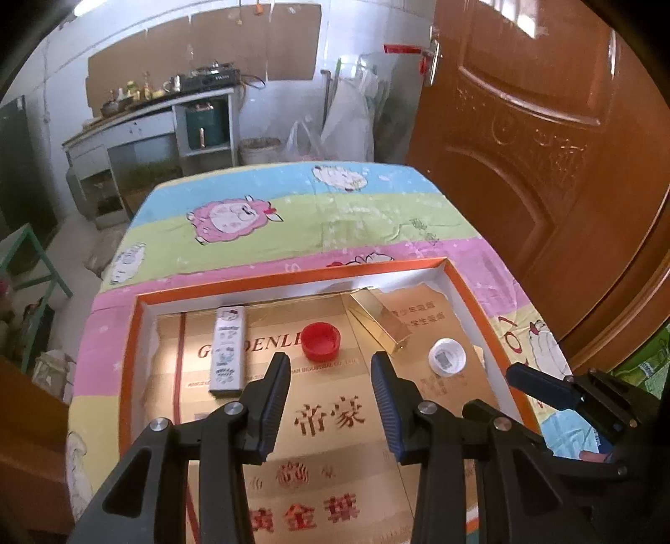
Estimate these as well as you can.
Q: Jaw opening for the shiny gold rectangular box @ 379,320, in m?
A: About 0.024 meters.
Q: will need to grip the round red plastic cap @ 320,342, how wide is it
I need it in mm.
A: About 31 millimeters.
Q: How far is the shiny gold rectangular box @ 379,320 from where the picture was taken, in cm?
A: Roughly 20.0 centimeters.
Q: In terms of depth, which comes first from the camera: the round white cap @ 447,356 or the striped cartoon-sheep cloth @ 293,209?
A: It looks like the round white cap is nearer.
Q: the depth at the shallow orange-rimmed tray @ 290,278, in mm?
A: That's 213 millimeters.
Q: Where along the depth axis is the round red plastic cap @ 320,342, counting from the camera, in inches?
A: 7.7 inches or so.
